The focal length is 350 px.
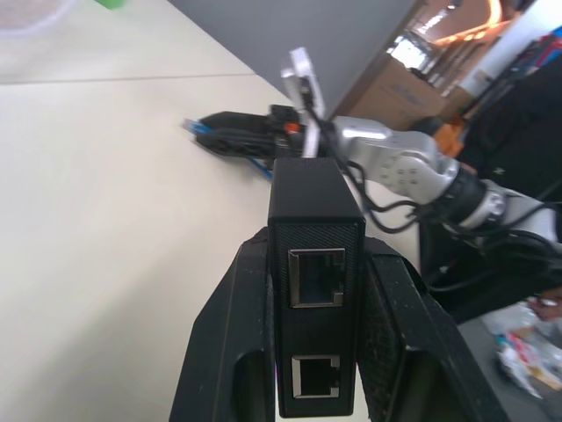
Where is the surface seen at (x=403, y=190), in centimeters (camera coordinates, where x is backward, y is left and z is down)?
(-36.3, -12.8, -2.3)

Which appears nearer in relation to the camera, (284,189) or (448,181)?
(284,189)

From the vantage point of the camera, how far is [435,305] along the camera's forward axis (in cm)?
6.3

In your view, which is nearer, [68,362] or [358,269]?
[358,269]

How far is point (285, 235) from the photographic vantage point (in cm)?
7.2

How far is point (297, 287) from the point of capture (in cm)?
7.5

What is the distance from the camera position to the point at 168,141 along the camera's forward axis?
0.344 m

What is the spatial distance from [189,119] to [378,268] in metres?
0.378

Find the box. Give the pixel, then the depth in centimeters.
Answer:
(313, 220), 7.1 centimeters

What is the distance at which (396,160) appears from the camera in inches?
13.38

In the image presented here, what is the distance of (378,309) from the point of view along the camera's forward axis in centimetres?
6.7

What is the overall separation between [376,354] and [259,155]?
30.8cm

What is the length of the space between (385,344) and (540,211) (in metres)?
0.371

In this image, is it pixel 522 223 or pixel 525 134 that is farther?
pixel 525 134

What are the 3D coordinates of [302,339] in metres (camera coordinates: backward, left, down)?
(-0.078, -0.005, 0.029)

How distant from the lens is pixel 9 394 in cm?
14.1

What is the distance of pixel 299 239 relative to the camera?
72mm

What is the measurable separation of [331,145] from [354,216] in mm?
272
